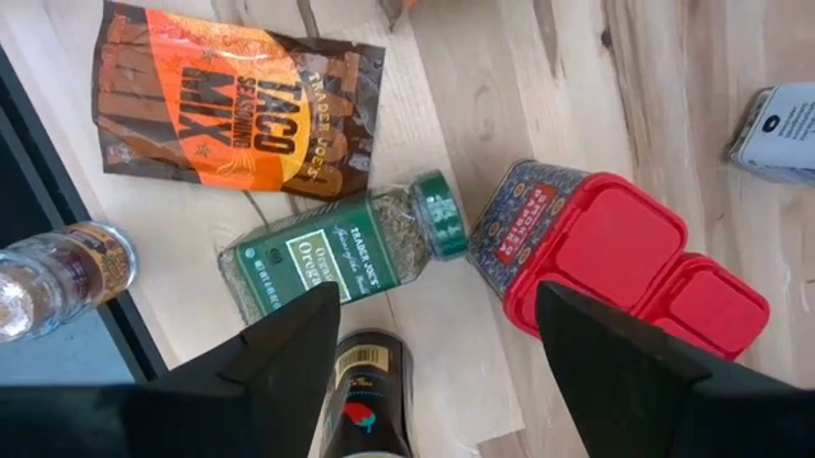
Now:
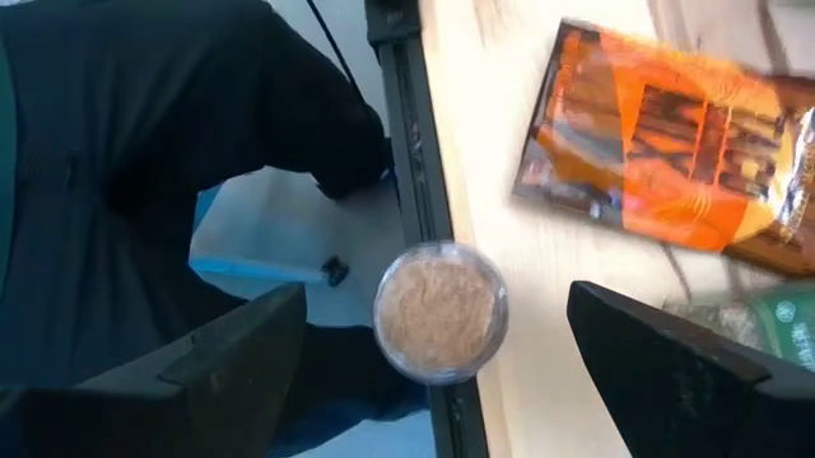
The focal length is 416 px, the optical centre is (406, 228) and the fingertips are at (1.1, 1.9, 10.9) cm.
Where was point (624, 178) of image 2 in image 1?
[184, 151]
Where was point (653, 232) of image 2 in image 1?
[226, 184]
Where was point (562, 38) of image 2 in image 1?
[106, 25]
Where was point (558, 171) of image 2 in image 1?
[134, 148]
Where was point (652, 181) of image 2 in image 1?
[205, 150]
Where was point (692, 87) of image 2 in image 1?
[223, 65]
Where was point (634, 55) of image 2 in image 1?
[173, 38]
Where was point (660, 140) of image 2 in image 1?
[203, 116]
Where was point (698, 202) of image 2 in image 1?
[245, 161]
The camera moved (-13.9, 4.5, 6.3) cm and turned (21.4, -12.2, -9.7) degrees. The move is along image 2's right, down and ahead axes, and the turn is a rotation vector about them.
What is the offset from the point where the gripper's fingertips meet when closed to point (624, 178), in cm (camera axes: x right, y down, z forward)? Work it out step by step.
Match in image 1: (184, 151)
Lens distortion: small
Corrected for the turn = (184, 151) rotated by (-21.4, 12.2, 9.7) degrees = (292, 282)
Disparity in x = 292 - 624 = -332 px
Pixels from centre = 292 - 406 = -114 px
Depth = (focal length * move right - pixels from centre * move ahead) / disparity = (416 * (-13.9) - (-114) * 6.3) / (-332) = (-5782.4 - (-718.2)) / (-332) = -5064.2 / (-332) = 15.3 cm
Right of the camera = (x - centre x) * depth / focal length = (624 - 406) * 15.3 / 416 = 8.0 cm
Down from the camera = (y - centre y) * depth / focal length = (178 - 228) * 15.3 / 416 = -1.8 cm
Offset = (right, down, depth) - fingertips = (8.0, -1.8, 15.3) - (1.1, 1.9, 10.9) = (6.9, -3.7, 4.4) cm
Is that point where the fingertips would close? no
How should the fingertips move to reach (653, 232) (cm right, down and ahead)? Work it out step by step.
Match in image 1: (226, 184)
Lens distortion: small
Corrected for the turn = (226, 184) rotated by (-21.4, 12.2, 9.7) degrees = (318, 318)
Disparity in x = 318 - 653 = -335 px
Pixels from centre = 318 - 406 = -88 px
Depth = (focal length * move right - pixels from centre * move ahead) / disparity = (416 * (-13.9) - (-88) * 6.3) / (-335) = (-5782.4 - (-554.4)) / (-335) = -5228 / (-335) = 15.6 cm
Right of the camera = (x - centre x) * depth / focal length = (653 - 406) * 15.6 / 416 = 9.3 cm
Down from the camera = (y - centre y) * depth / focal length = (232 - 228) * 15.6 / 416 = 0.1 cm
Offset = (right, down, depth) - fingertips = (9.3, 0.1, 15.6) - (1.1, 1.9, 10.9) = (8.2, -1.8, 4.7) cm
Is that point where the fingertips would close? no
